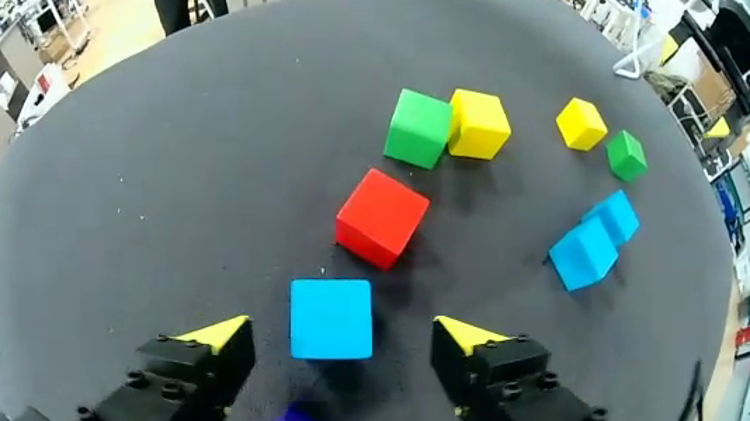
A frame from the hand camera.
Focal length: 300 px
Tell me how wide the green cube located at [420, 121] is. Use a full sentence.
To fit around the green cube located at [420, 121], the fingers should spread 3.0cm.
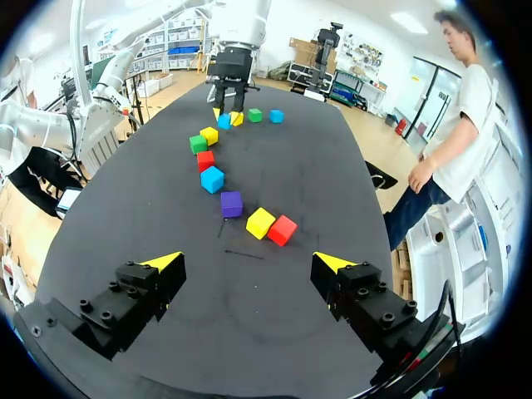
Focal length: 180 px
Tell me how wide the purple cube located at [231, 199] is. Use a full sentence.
To fit around the purple cube located at [231, 199], the fingers should spread 3.1cm.
